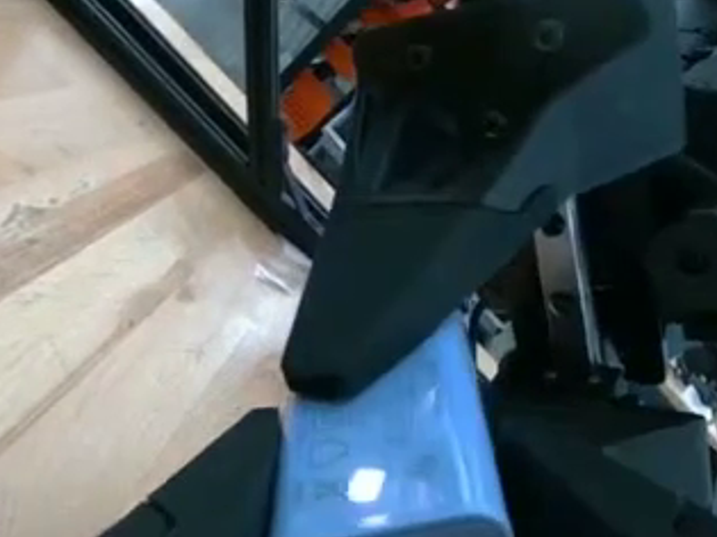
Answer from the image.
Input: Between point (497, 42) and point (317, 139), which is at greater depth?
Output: point (317, 139)
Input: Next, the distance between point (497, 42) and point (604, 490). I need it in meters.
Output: 0.082 meters
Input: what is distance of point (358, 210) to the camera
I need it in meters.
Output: 0.123 meters
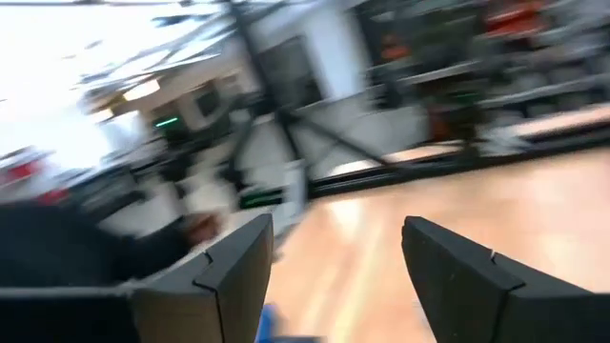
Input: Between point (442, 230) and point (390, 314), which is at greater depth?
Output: point (390, 314)
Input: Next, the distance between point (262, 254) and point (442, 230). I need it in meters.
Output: 0.052 meters
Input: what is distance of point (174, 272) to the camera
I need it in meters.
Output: 0.064 meters
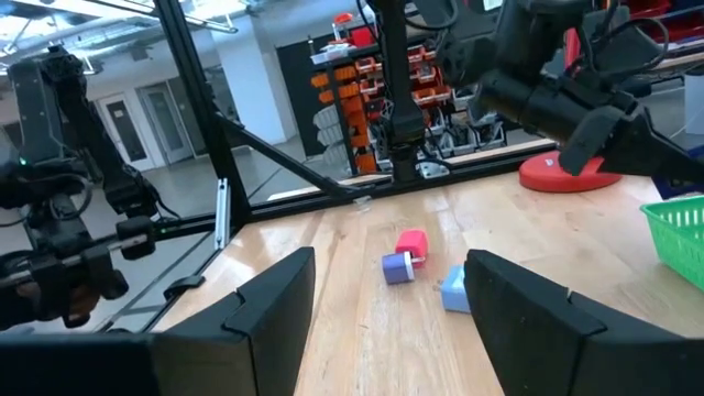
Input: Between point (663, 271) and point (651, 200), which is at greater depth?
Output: point (651, 200)
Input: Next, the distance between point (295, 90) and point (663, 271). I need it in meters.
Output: 4.075 meters
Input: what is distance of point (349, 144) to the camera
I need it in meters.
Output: 2.713 meters
